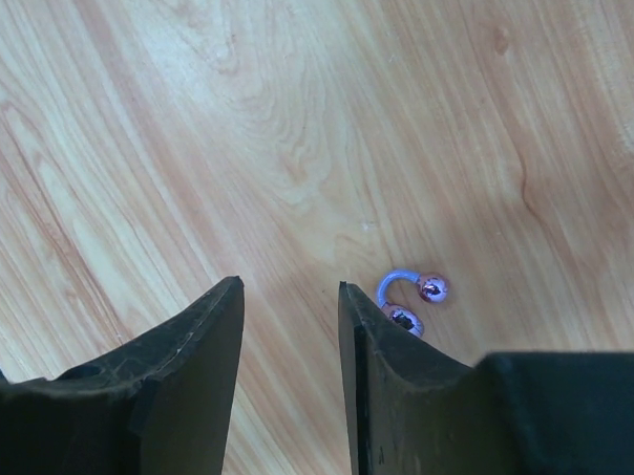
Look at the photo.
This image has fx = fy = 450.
The surface at 65,47 is how far from the camera?
I'd say 17.7cm.
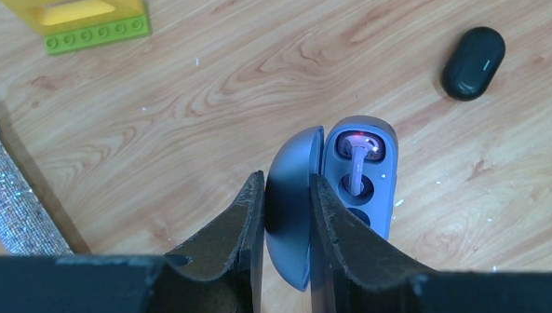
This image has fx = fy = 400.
The surface at 422,102 is how far from the camera?
I'd say 34.8cm.
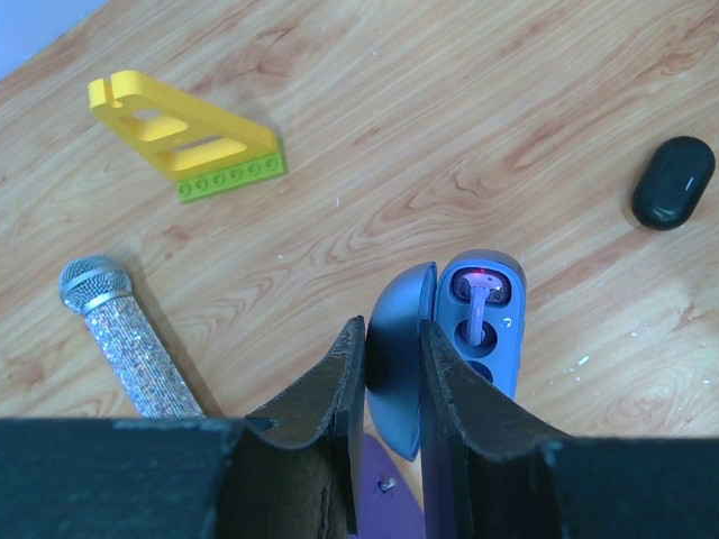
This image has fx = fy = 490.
The surface at 502,356 is how far from the camera?
I'd say 14.5cm.
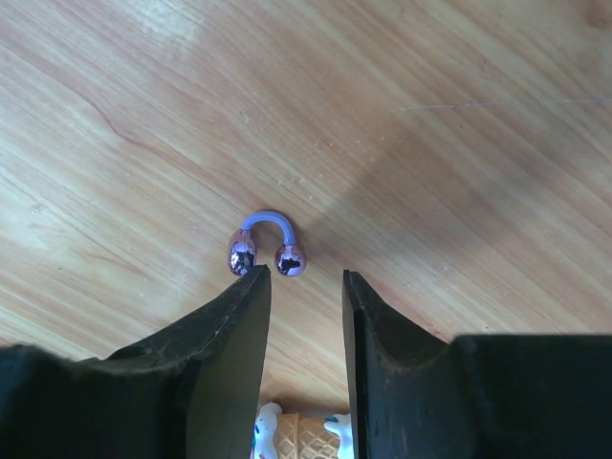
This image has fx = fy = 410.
The surface at 560,165 is how far from the camera?
I'd say 12.5cm.
